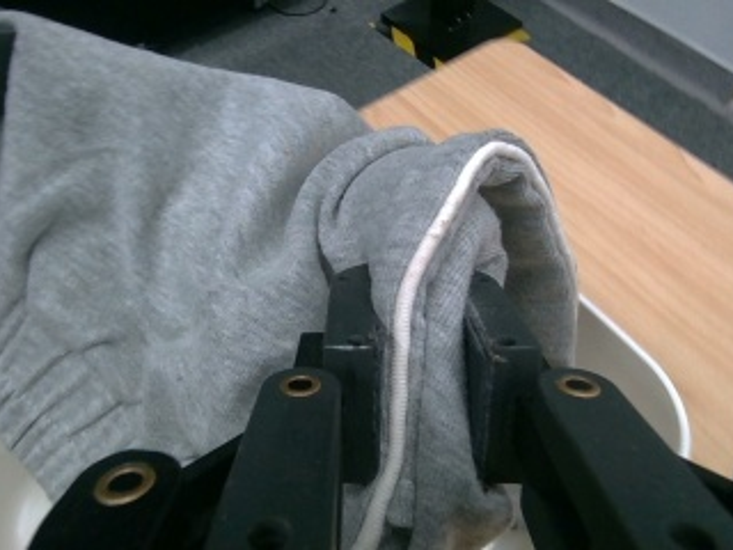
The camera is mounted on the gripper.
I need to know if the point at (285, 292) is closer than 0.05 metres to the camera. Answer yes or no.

No.

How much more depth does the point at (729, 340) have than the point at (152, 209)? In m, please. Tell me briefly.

Just about 0.167 metres.

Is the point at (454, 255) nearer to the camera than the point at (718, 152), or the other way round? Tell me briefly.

Looks like the point at (454, 255).

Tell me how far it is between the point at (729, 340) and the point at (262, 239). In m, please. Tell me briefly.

0.308 metres or so.

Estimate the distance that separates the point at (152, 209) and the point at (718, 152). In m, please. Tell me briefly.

approx 1.420 metres

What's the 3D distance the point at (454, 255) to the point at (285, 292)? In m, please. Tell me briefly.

About 0.049 metres.

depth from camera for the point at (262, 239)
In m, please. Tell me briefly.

0.133 metres from the camera.

